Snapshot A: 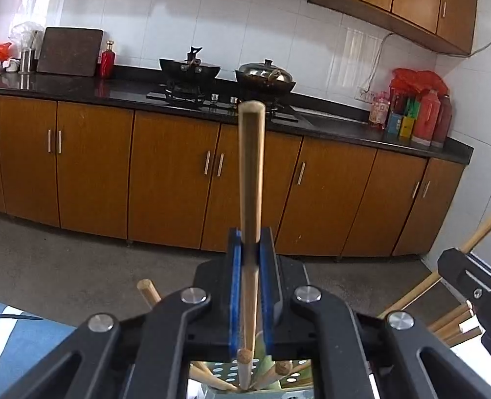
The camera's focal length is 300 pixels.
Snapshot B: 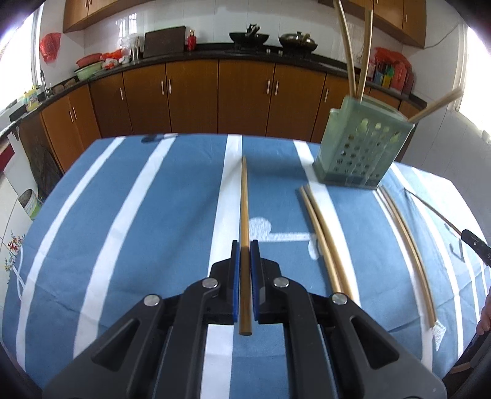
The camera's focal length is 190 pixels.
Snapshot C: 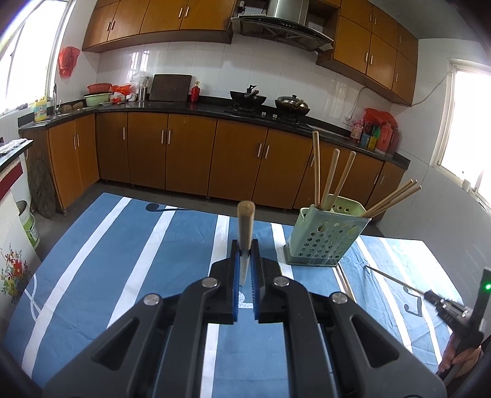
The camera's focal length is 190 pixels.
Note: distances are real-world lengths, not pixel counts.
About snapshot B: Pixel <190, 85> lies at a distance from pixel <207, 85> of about 0.12 metres.
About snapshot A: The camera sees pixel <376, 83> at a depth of 1.84 metres.
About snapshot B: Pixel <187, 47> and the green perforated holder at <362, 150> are 1.85 metres apart.
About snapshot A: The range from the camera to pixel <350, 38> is 1.68 metres.
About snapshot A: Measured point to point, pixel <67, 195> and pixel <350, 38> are 1.94 metres apart.
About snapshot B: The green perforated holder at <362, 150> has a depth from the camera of 0.23 metres.
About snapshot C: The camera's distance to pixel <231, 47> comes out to 1.42 metres.
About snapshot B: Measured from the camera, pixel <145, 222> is 0.21 metres away.
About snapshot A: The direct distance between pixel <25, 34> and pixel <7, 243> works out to 1.29 metres.
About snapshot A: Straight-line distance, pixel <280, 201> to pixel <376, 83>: 1.15 metres.
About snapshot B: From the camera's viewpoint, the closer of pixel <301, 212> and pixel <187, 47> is pixel <301, 212>.
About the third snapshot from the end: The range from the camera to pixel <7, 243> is 1.20 metres.
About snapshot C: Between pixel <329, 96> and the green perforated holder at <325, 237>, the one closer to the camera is the green perforated holder at <325, 237>.
